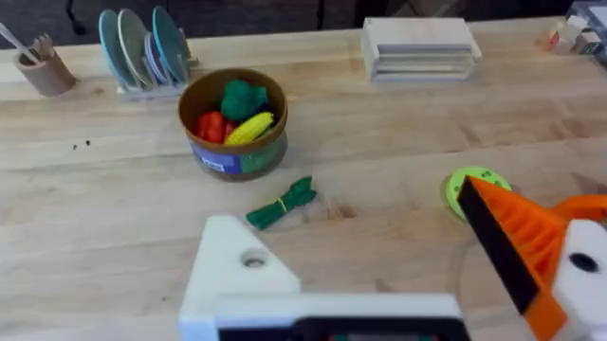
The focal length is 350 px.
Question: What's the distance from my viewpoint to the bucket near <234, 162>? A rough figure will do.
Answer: roughly 44 centimeters

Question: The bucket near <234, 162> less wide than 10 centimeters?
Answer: no

